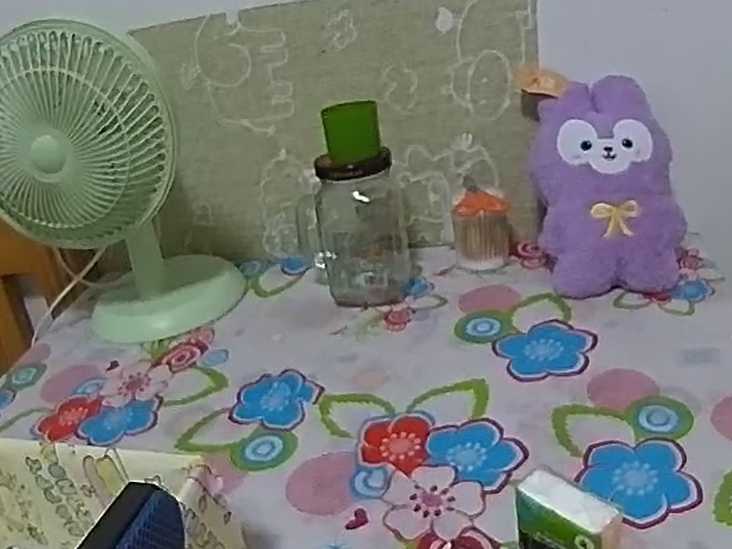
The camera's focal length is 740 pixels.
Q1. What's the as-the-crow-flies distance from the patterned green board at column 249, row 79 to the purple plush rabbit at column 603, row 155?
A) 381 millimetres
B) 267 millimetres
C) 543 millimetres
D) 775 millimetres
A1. A) 381 millimetres

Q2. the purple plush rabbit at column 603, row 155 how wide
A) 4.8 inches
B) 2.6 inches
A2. A) 4.8 inches

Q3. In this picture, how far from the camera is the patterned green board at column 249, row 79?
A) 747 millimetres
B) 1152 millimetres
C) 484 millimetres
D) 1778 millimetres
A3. A) 747 millimetres

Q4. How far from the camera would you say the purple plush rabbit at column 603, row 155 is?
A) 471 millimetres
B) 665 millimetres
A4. B) 665 millimetres

